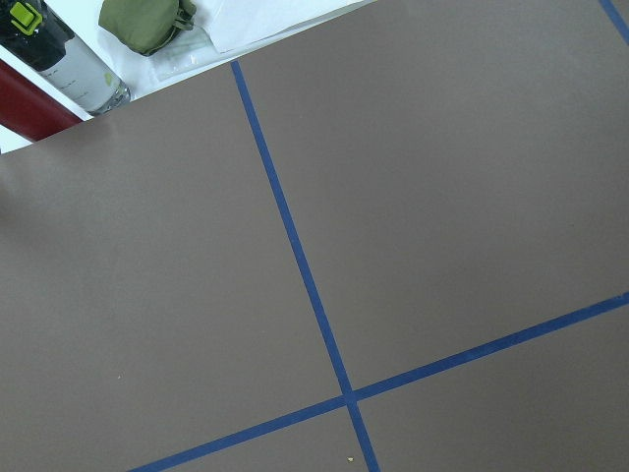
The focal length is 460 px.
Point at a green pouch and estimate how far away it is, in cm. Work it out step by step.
Location: (148, 22)
Opposite edges: (102, 28), (192, 28)
Size in pixels = 192 − 102 = 90 px
True size ≈ 13.1 cm
Distance from the camera = focal length × true size ÷ size in pixels = 460 × 13.1 ÷ 90 = 67.0 cm
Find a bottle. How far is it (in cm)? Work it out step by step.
Location: (60, 59)
Opposite edges: (40, 75), (78, 37)
Size in pixels = √((78 − 40)² + (75 − 37)²) = 54 px
True size ≈ 6.4 cm
Distance from the camera = focal length × true size ÷ size in pixels = 460 × 6.4 ÷ 54 = 54.5 cm
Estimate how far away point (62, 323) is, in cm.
49.2
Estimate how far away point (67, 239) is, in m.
0.513
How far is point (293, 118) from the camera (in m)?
0.507
